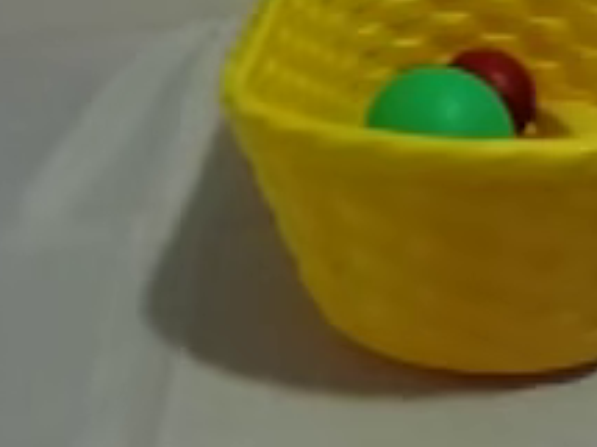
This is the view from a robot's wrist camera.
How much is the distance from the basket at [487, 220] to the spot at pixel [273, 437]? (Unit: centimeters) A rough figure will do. 12 centimeters
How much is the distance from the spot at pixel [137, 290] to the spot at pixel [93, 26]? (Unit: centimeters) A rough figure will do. 31 centimeters
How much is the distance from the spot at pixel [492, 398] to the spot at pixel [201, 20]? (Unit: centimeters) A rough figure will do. 41 centimeters
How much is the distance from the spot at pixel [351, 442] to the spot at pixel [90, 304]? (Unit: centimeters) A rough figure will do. 15 centimeters
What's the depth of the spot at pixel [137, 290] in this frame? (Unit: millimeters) 472 millimeters
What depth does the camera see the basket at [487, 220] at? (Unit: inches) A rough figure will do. 13 inches
